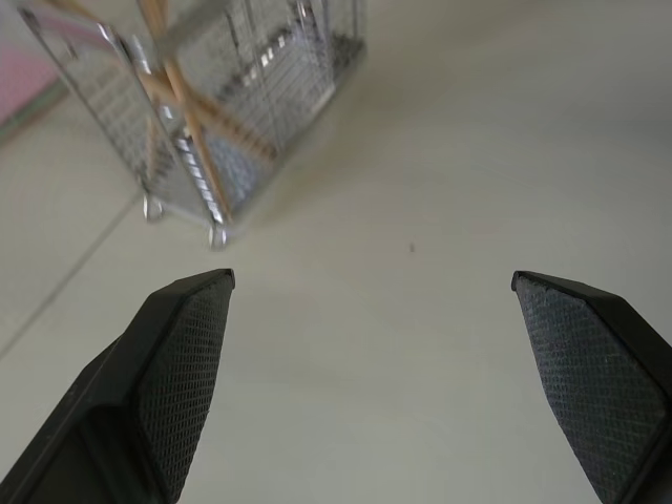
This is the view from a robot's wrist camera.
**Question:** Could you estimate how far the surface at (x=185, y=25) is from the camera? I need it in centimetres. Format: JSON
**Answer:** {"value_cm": 18.2}

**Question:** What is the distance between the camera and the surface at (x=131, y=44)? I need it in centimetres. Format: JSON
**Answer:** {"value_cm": 17.3}

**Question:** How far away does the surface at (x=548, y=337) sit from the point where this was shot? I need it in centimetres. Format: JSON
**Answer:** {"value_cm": 8.8}

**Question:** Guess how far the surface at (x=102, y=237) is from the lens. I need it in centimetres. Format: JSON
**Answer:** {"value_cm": 29.8}

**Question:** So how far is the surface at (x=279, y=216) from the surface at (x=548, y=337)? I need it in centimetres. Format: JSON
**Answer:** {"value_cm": 22.8}

